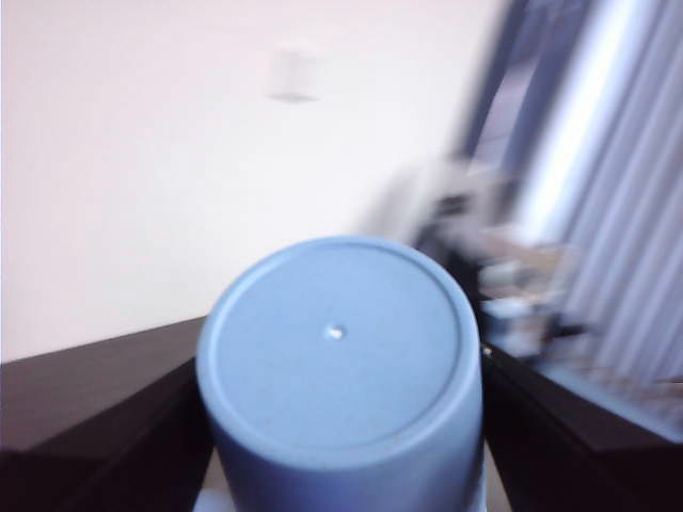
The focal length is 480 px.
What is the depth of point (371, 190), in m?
1.266
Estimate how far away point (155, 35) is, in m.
0.686
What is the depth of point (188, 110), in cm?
77.4
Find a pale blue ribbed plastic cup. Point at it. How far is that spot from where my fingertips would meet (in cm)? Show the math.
Where the fingertips would meet: pixel (349, 354), depth ≈ 13.3 cm
Pale blue ribbed plastic cup: pixel (337, 354), depth ≈ 9.3 cm
Forward = object depth - fingertip depth = 9.3 - 13.3 = -4.0 cm
Right of the fingertips ≈ -0.2 cm
Down from the fingertips ≈ -0.8 cm
Straight-line distance = sqrt(forward^2 + right^2 + down^2) = sqrt((-4.0)^2 + (-0.2)^2 + (-0.8)^2) = 4.1 cm
